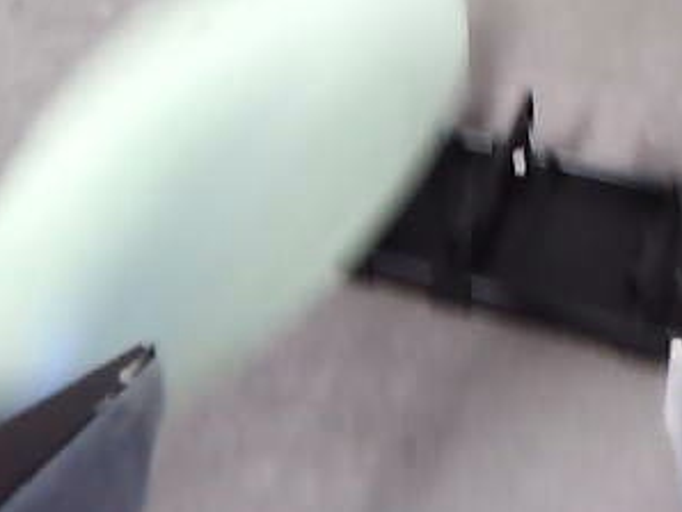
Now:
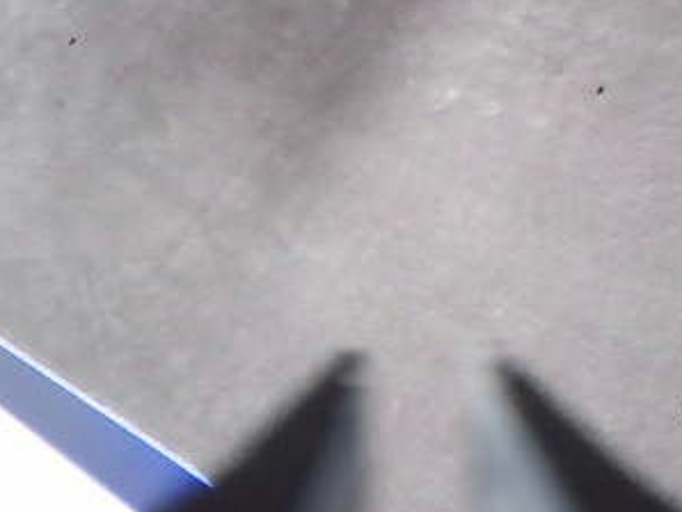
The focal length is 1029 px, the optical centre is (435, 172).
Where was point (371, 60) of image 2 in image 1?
[188, 442]
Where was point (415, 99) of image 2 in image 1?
[234, 479]
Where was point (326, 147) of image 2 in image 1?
out of view
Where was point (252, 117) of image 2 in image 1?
out of view
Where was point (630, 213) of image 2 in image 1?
out of view
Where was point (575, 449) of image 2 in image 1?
on the gripper
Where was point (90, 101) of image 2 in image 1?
out of view
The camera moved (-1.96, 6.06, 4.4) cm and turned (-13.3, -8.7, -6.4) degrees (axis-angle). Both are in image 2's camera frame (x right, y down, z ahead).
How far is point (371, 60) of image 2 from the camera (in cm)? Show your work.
Same point in image 1: (188, 442)
Lens distortion: small
With the camera's turn undone = (188, 442) rotated by (13.3, 8.7, 6.4) degrees = (340, 175)
Shift in y = 175 - 60 = 115 px
Pixels from centre = 175 - 172 = 3 px
Depth = (focal length × move down - pixels from centre × move ahead) / shift = (1029 × 6.06 - 3 × 4.4) / 115 = (6235.74 - 13.2) / 115 = 6222.54 / 115 = 54.1 cm
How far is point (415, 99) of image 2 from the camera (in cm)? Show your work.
Same point in image 1: (234, 479)
Lens distortion: small
With the camera's turn undone = (234, 479) rotated by (13.3, 8.7, 6.4) degrees = (380, 214)
Shift in y = 214 - 99 = 115 px
Pixels from centre = 214 - 172 = 42 px
Depth = (focal length × move down - pixels from centre × move ahead) / shift = (1029 × 6.06 - 42 × 4.4) / 115 = (6235.74 - 184.8) / 115 = 6050.94 / 115 = 52.6 cm
